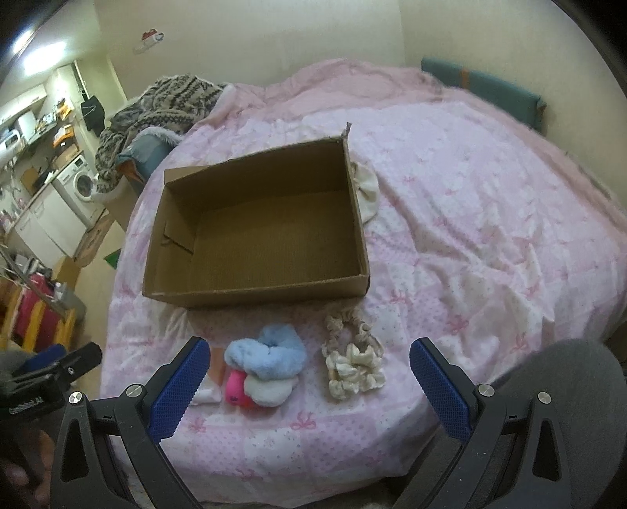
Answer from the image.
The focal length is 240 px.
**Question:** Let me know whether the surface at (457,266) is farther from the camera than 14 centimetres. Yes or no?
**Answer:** yes

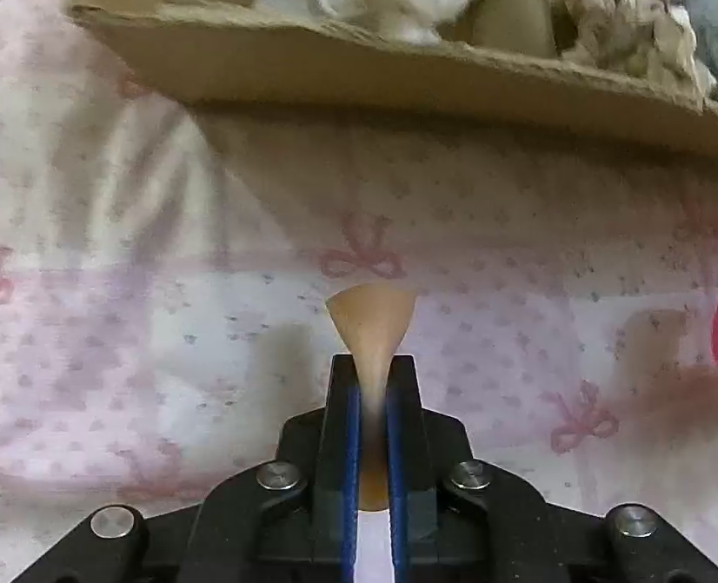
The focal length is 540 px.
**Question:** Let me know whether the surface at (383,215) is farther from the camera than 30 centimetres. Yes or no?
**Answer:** no

